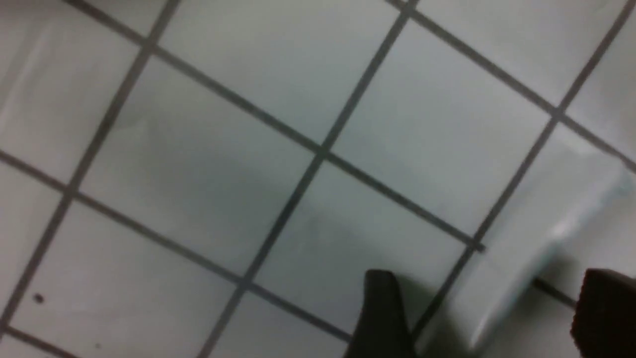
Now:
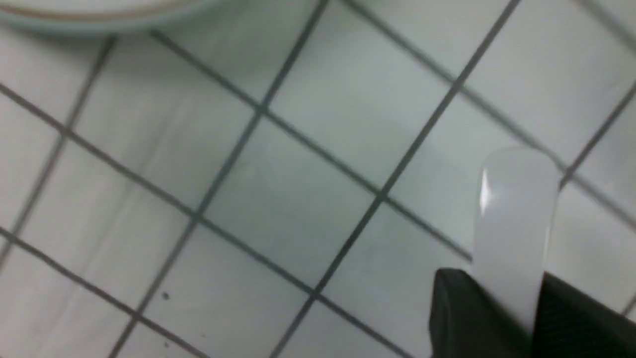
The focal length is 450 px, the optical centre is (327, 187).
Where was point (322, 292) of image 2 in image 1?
[254, 280]
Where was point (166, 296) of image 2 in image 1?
[39, 299]
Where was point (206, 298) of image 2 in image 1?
[96, 298]
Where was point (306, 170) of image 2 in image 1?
[220, 122]
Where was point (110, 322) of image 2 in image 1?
out of view
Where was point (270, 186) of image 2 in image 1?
[170, 146]
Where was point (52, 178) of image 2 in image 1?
out of view
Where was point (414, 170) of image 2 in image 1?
[364, 118]
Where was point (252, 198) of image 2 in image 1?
[146, 163]
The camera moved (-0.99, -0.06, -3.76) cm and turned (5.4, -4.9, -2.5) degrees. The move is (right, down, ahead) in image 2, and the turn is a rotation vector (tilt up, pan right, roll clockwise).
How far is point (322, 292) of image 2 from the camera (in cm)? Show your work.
Same point in image 1: (254, 280)
Lens distortion: small
Without the rotation = (254, 280) rotated by (-5.4, 4.9, 2.5) degrees = (287, 321)
Parallax in x = 287 − 322 = -35 px
Pixels from centre = 287 − 327 = -40 px
Depth = (focal length × move right − pixels from centre × move ahead) / parallax = (450 × (-0.99) − (-40) × (-3.76)) / (-35) = (-445.5 − 150.4) / (-35) = -595.9 / (-35) = 17.0 cm
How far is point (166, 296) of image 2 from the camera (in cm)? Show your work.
Same point in image 1: (39, 299)
Lens distortion: small
Without the rotation = (39, 299) rotated by (-5.4, 4.9, 2.5) degrees = (79, 327)
Parallax in x = 79 − 166 = -87 px
Pixels from centre = 79 − 327 = -248 px
Depth = (focal length × move right − pixels from centre × move ahead) / parallax = (450 × (-0.99) − (-248) × (-3.76)) / (-87) = (-445.5 − 932.48) / (-87) = -1377.98 / (-87) = 15.8 cm
